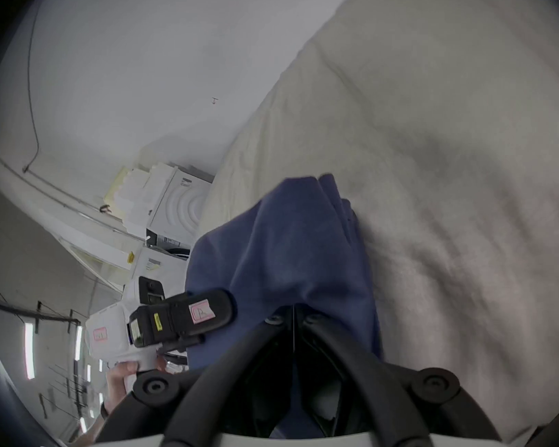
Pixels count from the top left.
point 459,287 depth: 6 centimeters
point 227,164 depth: 87 centimeters
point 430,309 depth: 7 centimeters
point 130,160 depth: 143 centimeters
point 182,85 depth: 92 centimeters
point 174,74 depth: 85 centimeters
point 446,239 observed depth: 7 centimeters
